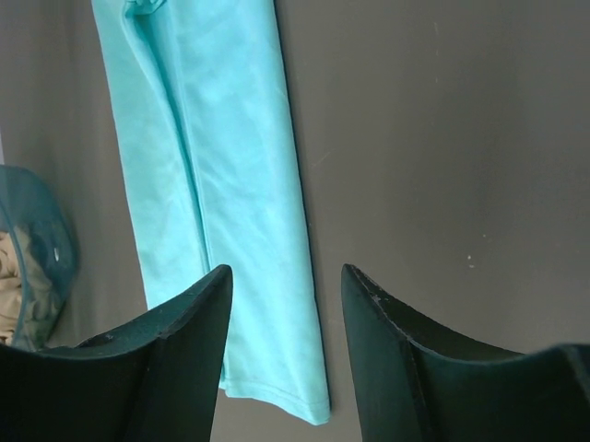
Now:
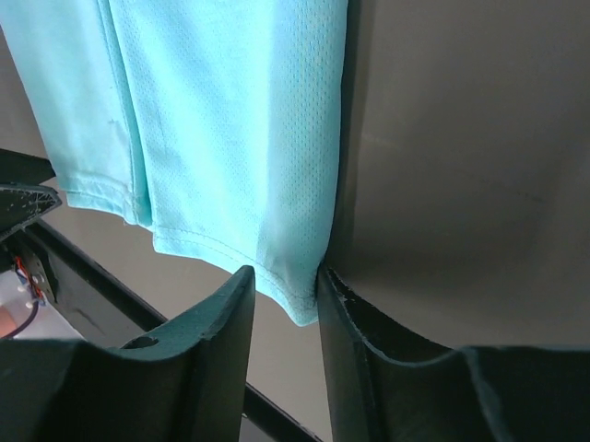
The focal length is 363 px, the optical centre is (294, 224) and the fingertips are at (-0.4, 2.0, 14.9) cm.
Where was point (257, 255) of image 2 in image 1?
[287, 387]
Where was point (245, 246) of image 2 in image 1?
[280, 383]
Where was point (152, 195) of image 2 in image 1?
[226, 361]
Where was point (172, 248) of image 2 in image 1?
[238, 393]
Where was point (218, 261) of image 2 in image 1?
[265, 397]
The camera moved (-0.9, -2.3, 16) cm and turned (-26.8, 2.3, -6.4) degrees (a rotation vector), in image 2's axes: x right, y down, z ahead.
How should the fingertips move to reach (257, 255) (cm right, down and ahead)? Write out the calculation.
Same point in image 1: (287, 387)
Lens distortion: too large to triangulate
Depth ≈ 15.6 cm
Right of the camera = (x - centre x) * depth / focal length = (257 - 294) * 15.6 / 363 = -1.6 cm
Down from the camera = (y - centre y) * depth / focal length = (255 - 224) * 15.6 / 363 = 1.3 cm
From the fingertips = (right, down, depth) - fingertips = (-1.6, 1.3, 15.6) - (-0.4, 2.0, 14.9) = (-1.2, -0.7, 0.7) cm
Between the fingers? maybe
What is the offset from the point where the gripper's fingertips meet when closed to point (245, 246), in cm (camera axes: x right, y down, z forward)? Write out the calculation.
Same point in image 1: (280, 383)
Lens distortion: too large to triangulate
Depth ≈ 16.3 cm
Right of the camera = (x - centre x) * depth / focal length = (245 - 294) * 16.3 / 363 = -2.2 cm
Down from the camera = (y - centre y) * depth / focal length = (246 - 224) * 16.3 / 363 = 1.0 cm
From the fingertips = (right, down, depth) - fingertips = (-2.2, 1.0, 16.3) - (-0.4, 2.0, 14.9) = (-1.8, -1.0, 1.4) cm
Between the fingers? no
